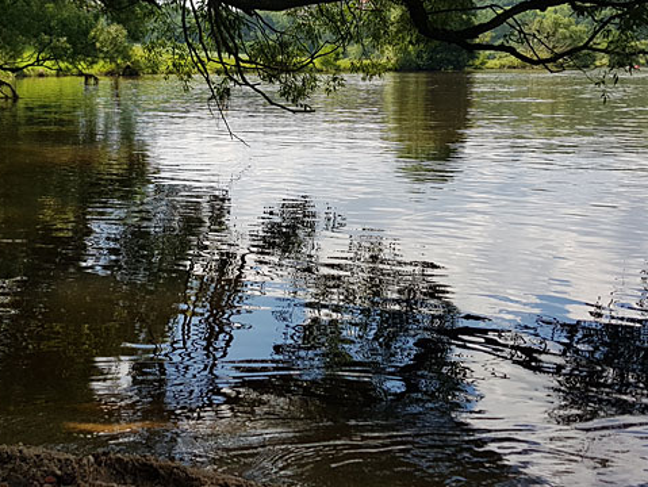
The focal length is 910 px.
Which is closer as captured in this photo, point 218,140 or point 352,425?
point 352,425

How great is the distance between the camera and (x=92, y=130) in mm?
29109

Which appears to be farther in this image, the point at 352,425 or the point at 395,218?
the point at 395,218

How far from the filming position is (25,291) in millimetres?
9809

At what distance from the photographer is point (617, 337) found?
9032 millimetres

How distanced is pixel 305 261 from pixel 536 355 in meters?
4.04

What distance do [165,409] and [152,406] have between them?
0.12 m

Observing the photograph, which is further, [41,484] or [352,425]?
[352,425]

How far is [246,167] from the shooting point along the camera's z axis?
20930 millimetres

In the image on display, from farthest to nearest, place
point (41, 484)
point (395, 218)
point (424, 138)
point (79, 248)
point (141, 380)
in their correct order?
point (424, 138) > point (395, 218) > point (79, 248) > point (141, 380) > point (41, 484)

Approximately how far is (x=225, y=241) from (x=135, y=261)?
182 centimetres

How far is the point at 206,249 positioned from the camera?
12300 millimetres

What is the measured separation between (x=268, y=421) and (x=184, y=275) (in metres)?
4.51

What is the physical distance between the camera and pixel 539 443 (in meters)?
6.49

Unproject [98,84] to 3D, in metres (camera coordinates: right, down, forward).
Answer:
(-17.18, -12.05, 67.01)

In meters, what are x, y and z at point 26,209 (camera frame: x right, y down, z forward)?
(-4.95, -0.57, 14.75)

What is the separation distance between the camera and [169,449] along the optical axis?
234 inches

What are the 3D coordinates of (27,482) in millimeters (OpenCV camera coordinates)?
(-1447, 1158, 4457)

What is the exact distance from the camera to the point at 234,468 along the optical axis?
5725mm

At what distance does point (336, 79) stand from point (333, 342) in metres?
5.12

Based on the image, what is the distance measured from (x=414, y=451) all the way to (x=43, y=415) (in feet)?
8.48

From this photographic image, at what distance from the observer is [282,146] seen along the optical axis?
24.9 metres

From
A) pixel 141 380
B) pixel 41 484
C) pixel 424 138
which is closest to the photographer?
pixel 41 484
